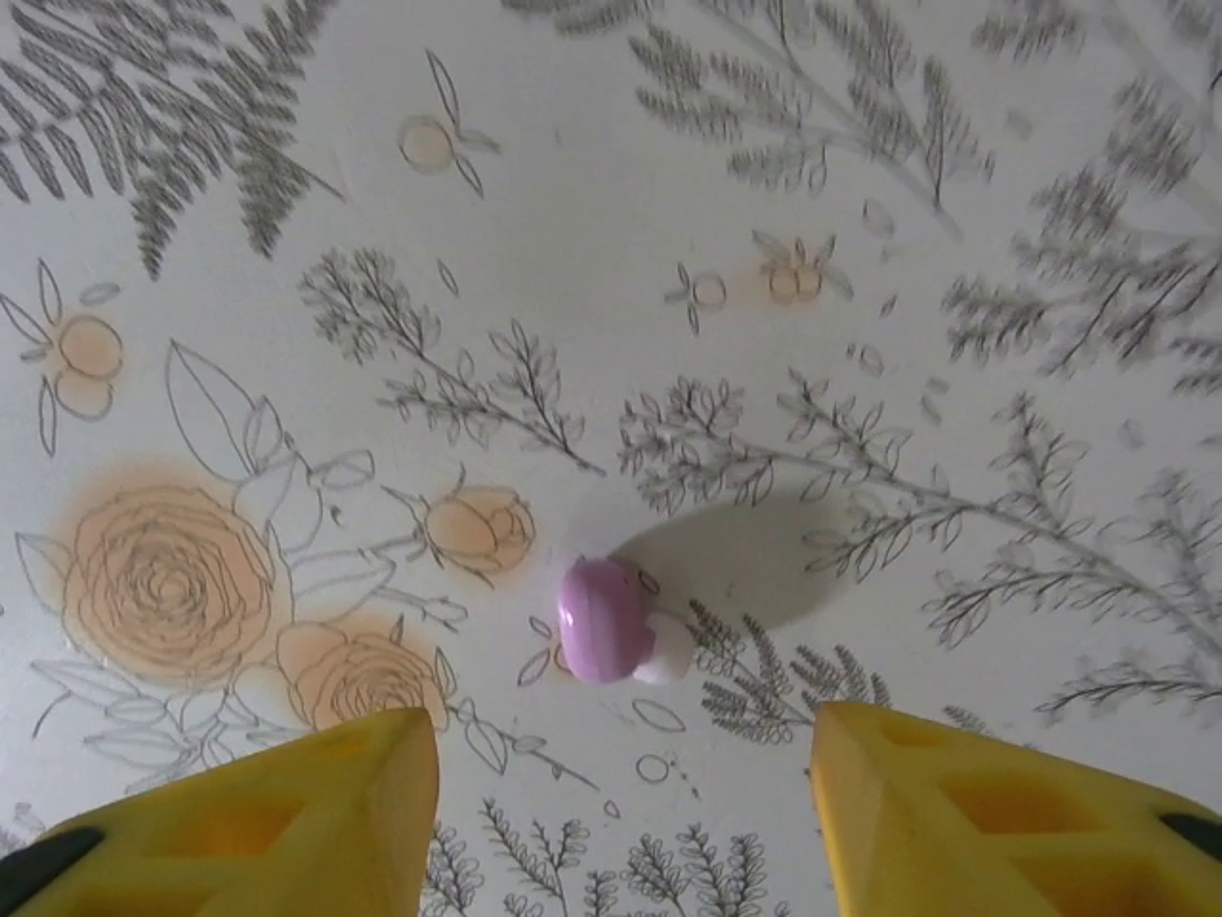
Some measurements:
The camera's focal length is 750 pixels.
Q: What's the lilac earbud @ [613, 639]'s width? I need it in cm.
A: Approx. 2.1 cm.
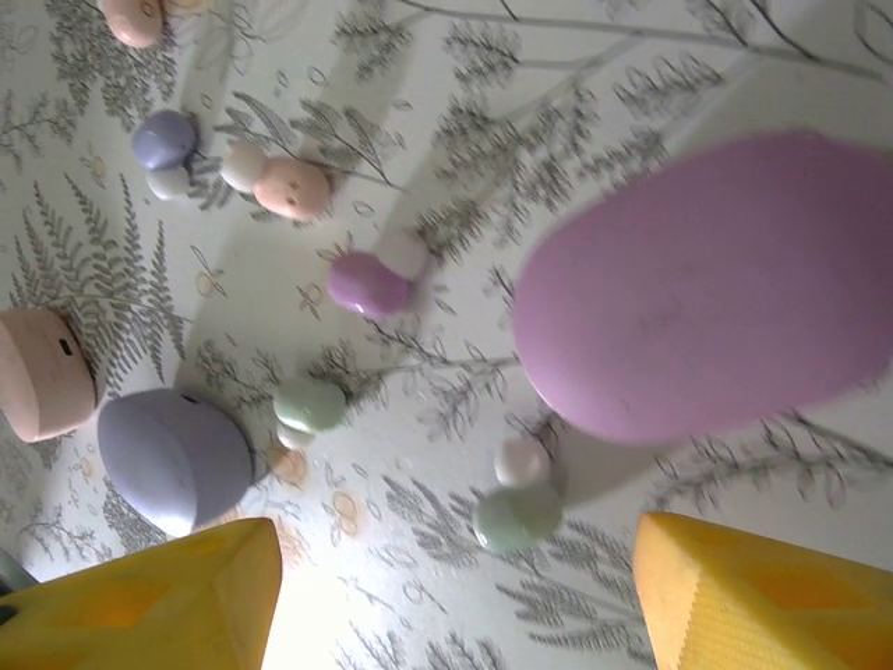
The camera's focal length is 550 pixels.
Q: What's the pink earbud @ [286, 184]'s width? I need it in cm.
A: Approx. 1.4 cm.
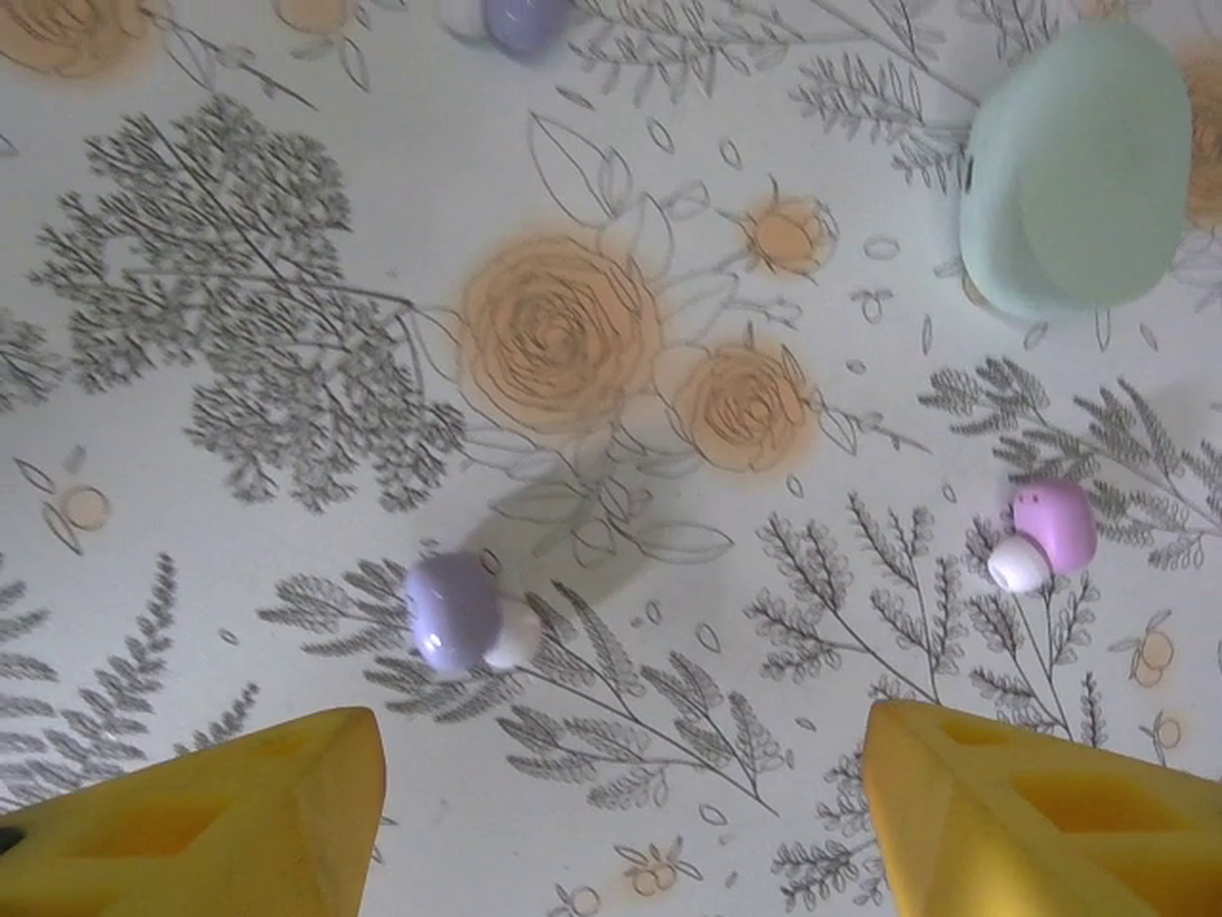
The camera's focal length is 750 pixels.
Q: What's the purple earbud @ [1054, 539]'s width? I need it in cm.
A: Approx. 2.2 cm.
